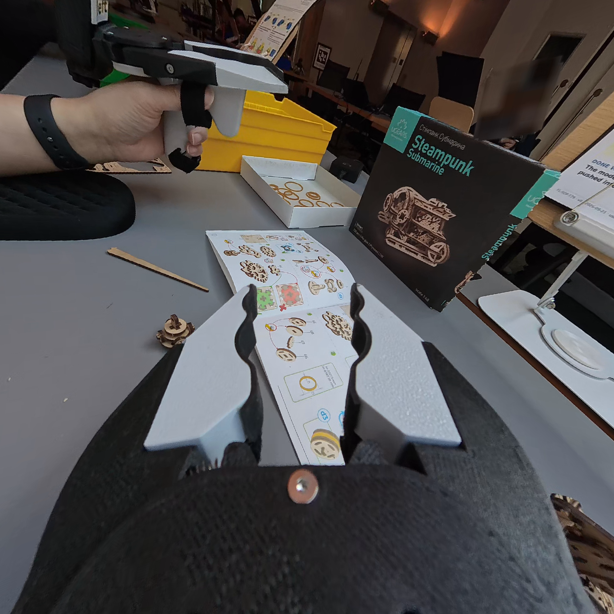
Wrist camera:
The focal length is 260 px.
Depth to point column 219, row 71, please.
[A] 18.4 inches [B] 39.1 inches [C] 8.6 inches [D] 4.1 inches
[C]
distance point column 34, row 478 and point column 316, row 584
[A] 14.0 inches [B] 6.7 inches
[B]
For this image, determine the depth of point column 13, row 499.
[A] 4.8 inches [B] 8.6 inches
[A]
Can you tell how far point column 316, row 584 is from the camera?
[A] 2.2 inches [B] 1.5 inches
[B]
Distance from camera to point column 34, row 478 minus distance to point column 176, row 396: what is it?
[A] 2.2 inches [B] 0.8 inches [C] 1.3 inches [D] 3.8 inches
[A]
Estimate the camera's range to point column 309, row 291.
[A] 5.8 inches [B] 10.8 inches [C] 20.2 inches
[B]
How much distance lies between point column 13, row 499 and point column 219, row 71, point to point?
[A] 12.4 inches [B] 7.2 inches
[A]
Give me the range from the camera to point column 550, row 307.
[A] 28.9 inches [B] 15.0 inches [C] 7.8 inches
[B]
